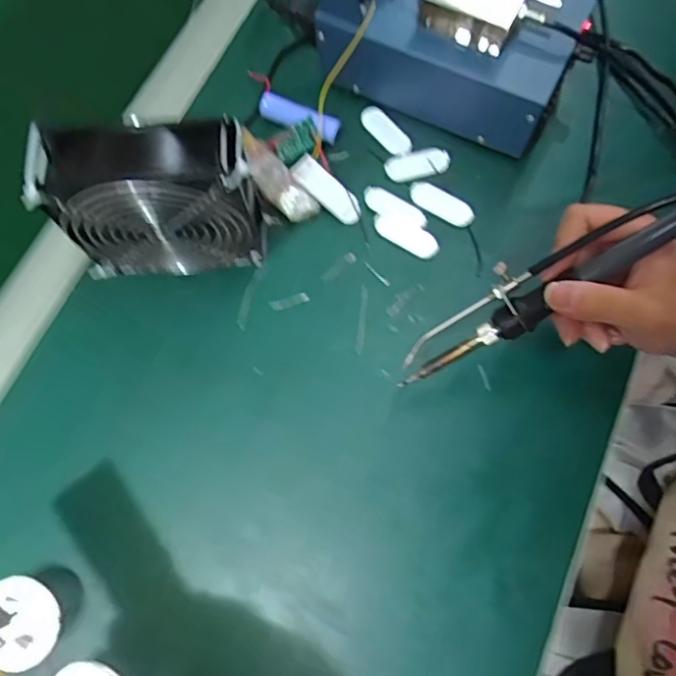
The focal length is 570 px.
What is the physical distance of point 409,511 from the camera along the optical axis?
372mm

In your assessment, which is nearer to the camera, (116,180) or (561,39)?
(116,180)

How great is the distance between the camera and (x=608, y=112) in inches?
17.44

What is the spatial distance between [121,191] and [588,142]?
345mm

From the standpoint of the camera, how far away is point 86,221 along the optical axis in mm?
347

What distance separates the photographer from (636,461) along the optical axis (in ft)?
1.511

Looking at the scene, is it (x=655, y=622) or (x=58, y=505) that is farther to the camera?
(x=58, y=505)

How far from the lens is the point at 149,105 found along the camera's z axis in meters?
0.714

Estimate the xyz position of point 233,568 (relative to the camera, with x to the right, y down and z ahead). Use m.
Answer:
(-0.067, 0.147, 0.369)

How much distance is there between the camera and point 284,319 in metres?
0.413

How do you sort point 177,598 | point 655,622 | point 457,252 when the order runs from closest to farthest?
point 655,622, point 177,598, point 457,252

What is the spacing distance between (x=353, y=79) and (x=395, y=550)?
1.158ft

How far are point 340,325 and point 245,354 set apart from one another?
2.81 inches

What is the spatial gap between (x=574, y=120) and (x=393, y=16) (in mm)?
164

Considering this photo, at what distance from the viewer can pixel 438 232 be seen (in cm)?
42.3

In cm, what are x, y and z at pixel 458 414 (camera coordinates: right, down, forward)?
(8.3, 5.2, 39.1)

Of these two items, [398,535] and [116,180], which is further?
[398,535]

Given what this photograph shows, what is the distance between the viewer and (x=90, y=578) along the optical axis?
371 millimetres

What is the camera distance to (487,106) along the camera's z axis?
1.310 feet

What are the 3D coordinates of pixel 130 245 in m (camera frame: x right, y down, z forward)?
(-0.139, -0.062, 0.379)

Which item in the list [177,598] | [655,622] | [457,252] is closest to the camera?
[655,622]

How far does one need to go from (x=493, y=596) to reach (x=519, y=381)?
0.139 m

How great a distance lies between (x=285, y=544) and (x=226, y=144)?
251 mm
